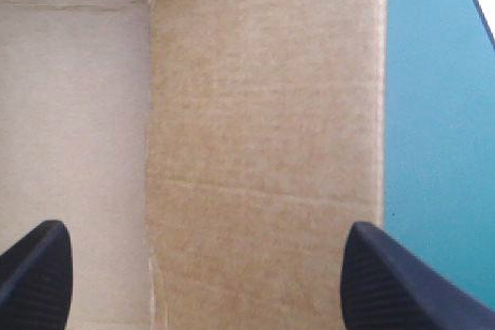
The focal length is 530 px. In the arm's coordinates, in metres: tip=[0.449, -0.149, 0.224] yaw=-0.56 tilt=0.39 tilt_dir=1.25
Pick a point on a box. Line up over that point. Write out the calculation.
Box: pixel (14, 90)
Spot straight below the gripper: (229, 187)
Gap right in the image ~ -0.116 m
Gap up in the image ~ 0.049 m
Image right, in the arm's axes = (cos(yaw), sin(yaw)) = (cos(-0.56), sin(-0.56)) = (0.847, -0.531)
Image up, in the arm's axes = (-sin(yaw), cos(yaw)) = (0.531, 0.847)
Move = gap right * image right + gap up * image up = -0.116 * (0.847, -0.531) + 0.049 * (0.531, 0.847) = (-0.072, 0.103) m
New position = tip + move = (0.449, -0.149) + (-0.072, 0.103) = (0.377, -0.046) m
Distance to move = sqrt((-0.072)**2 + 0.103**2) = 0.126 m
Lined up already (within 0.02 m)? 0.126 >= 0.02, so no
